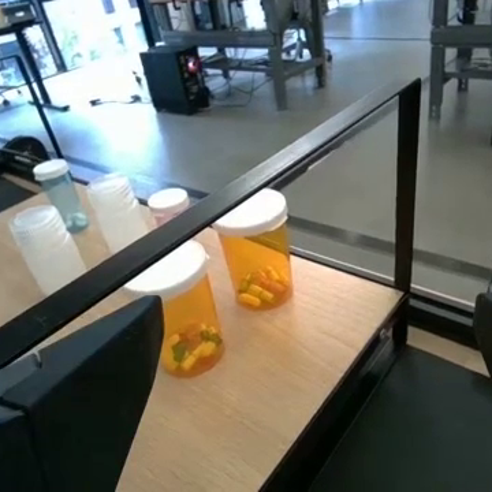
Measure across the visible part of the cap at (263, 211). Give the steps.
True size ≈ 4.0 cm
Edges: (229, 235), (284, 198)
Size in the image = √((284 - 229)² + (235 - 198)²) = 66 px
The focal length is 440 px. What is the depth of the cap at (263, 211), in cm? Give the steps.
Distance = focal length × true size / size in the image = 440 × 4.0 / 66 = 26.7 cm
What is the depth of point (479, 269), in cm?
168.6
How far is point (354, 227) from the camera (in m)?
2.020
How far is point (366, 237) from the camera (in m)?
1.946
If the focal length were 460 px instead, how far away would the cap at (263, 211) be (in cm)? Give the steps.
Distance = focal length × true size / size in the image = 460 × 4.0 / 66 = 27.9 cm
